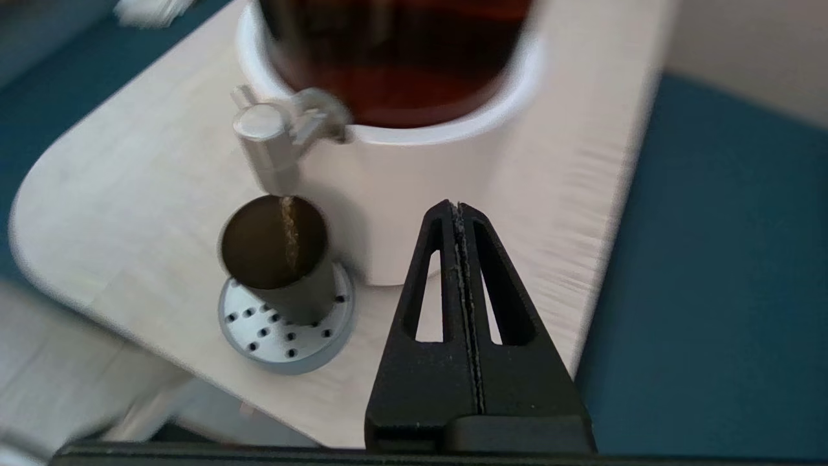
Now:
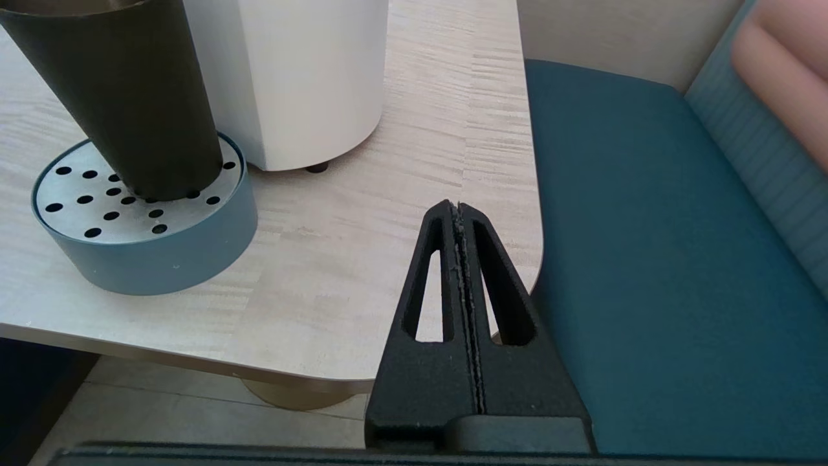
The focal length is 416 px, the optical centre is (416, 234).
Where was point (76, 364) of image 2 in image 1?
hidden
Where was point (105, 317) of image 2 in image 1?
[250, 383]
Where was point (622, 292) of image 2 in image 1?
[659, 374]
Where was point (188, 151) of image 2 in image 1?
[317, 309]
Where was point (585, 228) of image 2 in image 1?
[649, 298]
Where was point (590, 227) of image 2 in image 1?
[654, 298]
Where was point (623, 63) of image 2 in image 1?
[779, 95]
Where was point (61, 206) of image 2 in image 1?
[233, 315]
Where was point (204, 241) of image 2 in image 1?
[317, 358]
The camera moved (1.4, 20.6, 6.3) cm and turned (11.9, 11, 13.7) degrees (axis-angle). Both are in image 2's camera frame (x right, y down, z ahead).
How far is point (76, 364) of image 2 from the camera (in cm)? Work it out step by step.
In image 1: hidden, so can't triangulate
Depth ≈ 92.4 cm
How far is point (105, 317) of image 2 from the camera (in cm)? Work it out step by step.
In image 1: (250, 383)
Lens distortion: small
Without the rotation = (250, 383) rotated by (-11.9, -11, -13.7) degrees = (184, 568)
Shift in y = 568 - 317 = 251 px
Pixels from centre = 568 - 234 = 334 px
Depth = (focal length × move down - pixels from centre × move ahead) / shift = (416 × 20.6 - 334 × 6.3) / 251 = (8569.6 - 2104.2) / 251 = 6465.4 / 251 = 25.8 cm
